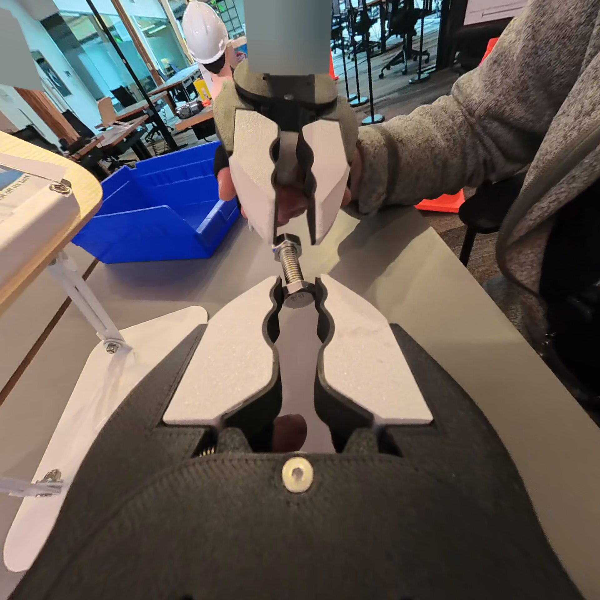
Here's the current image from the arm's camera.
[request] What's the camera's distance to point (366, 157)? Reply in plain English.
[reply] Around 283 millimeters.
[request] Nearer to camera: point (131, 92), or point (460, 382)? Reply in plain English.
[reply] Point (460, 382), it seems.
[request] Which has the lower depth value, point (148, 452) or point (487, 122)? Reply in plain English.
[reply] Point (148, 452) is closer.
